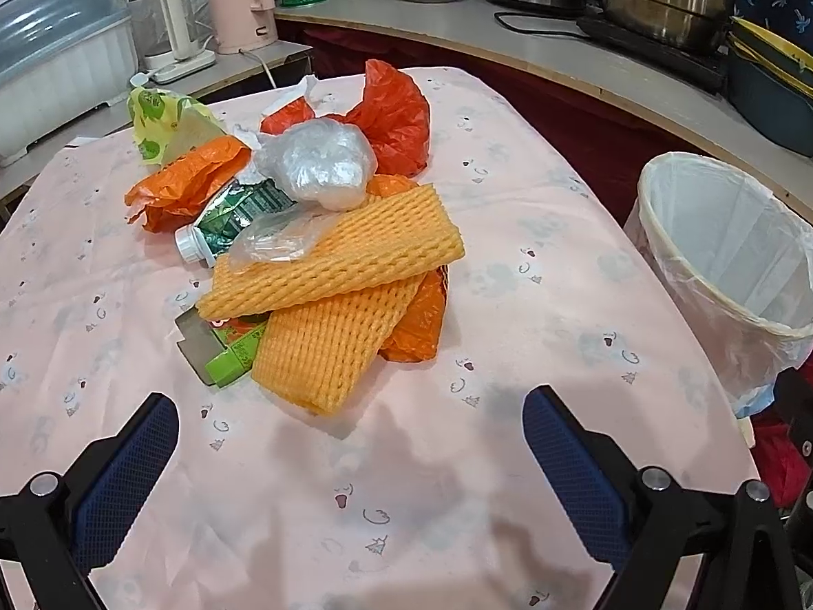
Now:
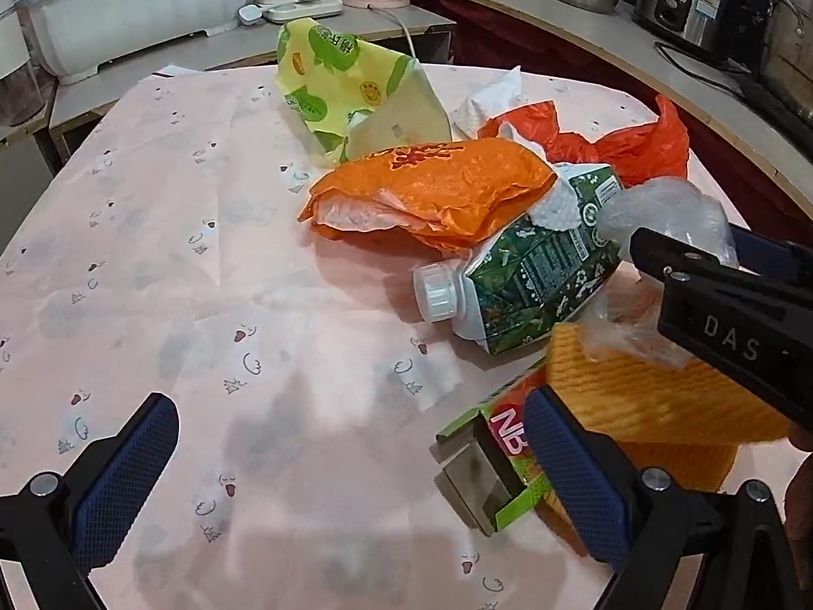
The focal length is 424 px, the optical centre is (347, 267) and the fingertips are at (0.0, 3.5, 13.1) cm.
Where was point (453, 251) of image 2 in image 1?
[192, 214]
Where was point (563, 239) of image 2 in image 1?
[270, 189]
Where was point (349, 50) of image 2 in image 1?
[157, 104]
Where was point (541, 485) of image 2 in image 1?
[241, 349]
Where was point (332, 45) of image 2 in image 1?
[149, 103]
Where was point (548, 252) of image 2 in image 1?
[258, 200]
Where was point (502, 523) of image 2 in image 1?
[218, 377]
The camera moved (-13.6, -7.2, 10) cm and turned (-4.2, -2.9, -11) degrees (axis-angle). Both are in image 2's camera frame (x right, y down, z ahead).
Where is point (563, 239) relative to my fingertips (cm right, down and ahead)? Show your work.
In image 1: (270, 189)
Lens distortion: too large to triangulate
Depth ~ 19.5 cm
Right of the camera ~ 11.0 cm
Down from the camera ~ -1.4 cm
From the fingertips = (right, down, depth) - fingertips = (11.0, -1.4, 19.5) - (0.0, 3.5, 13.1) = (11.0, -4.9, 6.4) cm
Would closing now pinch that exact spot? no
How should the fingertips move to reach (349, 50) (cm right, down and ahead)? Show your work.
In image 1: (157, 104)
Lens distortion: too large to triangulate
Depth ~ 26.9 cm
Right of the camera ~ 0.2 cm
Down from the camera ~ -15.2 cm
From the fingertips = (right, down, depth) - fingertips = (0.2, -15.2, 26.9) - (0.0, 3.5, 13.1) = (0.2, -18.7, 13.8) cm
Would closing now pinch that exact spot? no
